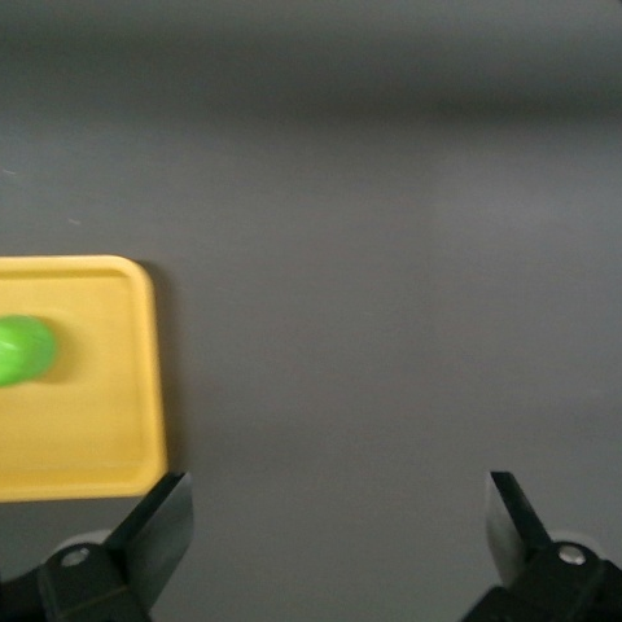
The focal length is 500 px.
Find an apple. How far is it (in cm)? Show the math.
Position in the image: (4, 351)
Edges: (1, 316), (12, 384)
Apparent size = √((12 - 1)² + (384 - 316)²) = 69 px
True size ≈ 7.0 cm
Depth = focal length × true size / apparent size = 500 × 7.0 / 69 = 50.7 cm
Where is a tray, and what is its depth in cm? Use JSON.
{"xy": [140, 376], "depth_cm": 55.5}
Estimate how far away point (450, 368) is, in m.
0.588
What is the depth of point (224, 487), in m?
0.589
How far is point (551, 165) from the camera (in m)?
0.564
